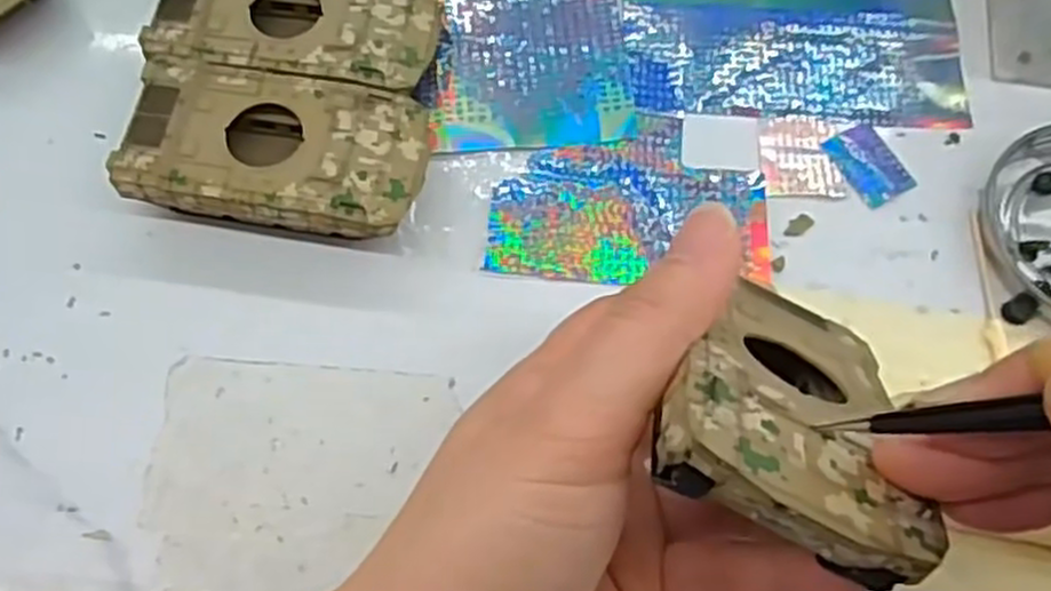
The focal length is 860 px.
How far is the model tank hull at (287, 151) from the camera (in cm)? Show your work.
Edge pixels: (127, 126), (425, 175)
True span ≈ 10.1 cm
Apparent span = √((425 - 127)² + (175 - 126)²) = 302 px
Depth = focal length × true span / apparent span = 860 × 10.1 / 302 = 28.8 cm
